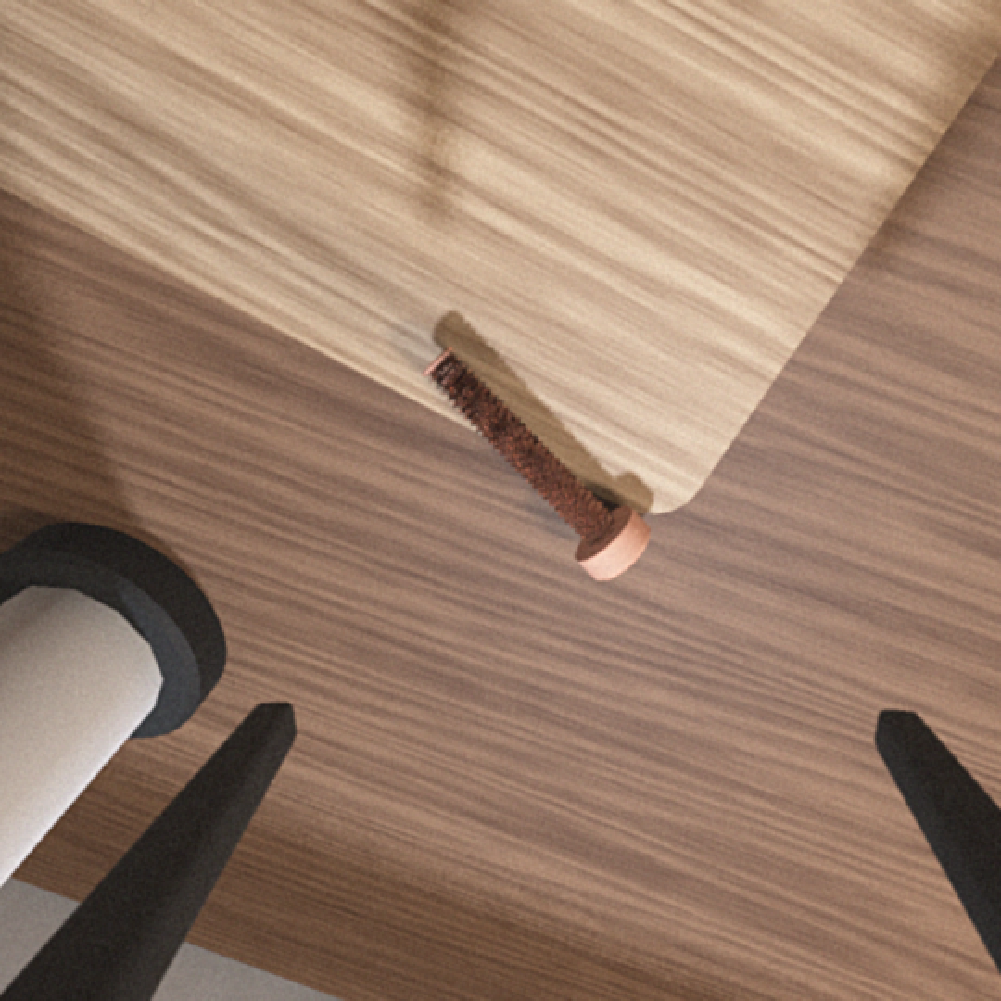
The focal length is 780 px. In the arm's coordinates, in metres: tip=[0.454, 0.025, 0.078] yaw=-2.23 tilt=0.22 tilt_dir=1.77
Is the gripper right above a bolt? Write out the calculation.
Bolt: at (545, 473)
Where the gripper would land: (637, 447)
Offset right in the image ≈ -0.025 m
Offset up in the image ≈ -0.003 m
Image right, in the arm's axes = (cos(yaw), sin(yaw)) = (cos(-2.23), sin(-2.23)) = (-0.612, -0.790)
Image up, in the arm's axes = (-sin(yaw), cos(yaw)) = (0.790, -0.612)
Move = offset right · image right + offset up · image up = -0.025 · (-0.612, -0.790) + (-0.003) · (0.790, -0.612) = (0.013, 0.022) m
Target = tip + move = (0.454, 0.025) + (0.013, 0.022) = (0.467, 0.047) m
Distance to move = √(0.013² + 0.022²) = 0.026 m
Lined up (within 0.02 m)? 0.026 ≥ 0.02, so no
